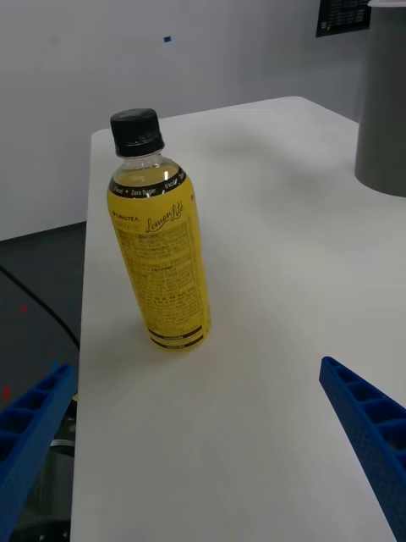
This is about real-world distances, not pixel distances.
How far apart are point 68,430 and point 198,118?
0.860 m

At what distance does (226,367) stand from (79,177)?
171.1cm

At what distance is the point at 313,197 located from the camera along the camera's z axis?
0.511 m

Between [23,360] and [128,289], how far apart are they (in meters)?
1.103

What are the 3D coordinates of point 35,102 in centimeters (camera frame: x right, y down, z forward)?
(-74.9, -77.9, 149.4)

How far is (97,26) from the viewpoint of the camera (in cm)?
139.4

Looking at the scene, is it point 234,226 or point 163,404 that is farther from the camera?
point 234,226

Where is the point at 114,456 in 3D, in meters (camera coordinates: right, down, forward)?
(-0.062, 0.134, 0.241)

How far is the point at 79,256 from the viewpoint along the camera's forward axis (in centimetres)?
172.2

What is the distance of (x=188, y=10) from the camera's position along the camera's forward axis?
4.738 ft

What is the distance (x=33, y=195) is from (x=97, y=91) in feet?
2.055

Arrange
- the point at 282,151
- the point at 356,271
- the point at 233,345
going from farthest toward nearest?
the point at 282,151
the point at 356,271
the point at 233,345

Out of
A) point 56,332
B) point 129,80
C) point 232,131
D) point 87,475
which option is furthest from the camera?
point 129,80

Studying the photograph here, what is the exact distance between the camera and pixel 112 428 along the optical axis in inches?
10.17

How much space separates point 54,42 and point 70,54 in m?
0.070

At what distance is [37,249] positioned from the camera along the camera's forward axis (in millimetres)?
1799

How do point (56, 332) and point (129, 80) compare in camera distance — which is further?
point (129, 80)

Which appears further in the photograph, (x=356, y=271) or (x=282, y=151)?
(x=282, y=151)

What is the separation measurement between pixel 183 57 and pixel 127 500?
5.800 ft

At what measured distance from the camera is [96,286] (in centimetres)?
39.2

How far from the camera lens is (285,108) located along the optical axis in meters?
0.867

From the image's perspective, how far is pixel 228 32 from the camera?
1536mm

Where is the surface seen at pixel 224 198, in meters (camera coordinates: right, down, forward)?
(0.040, -0.121, 0.536)
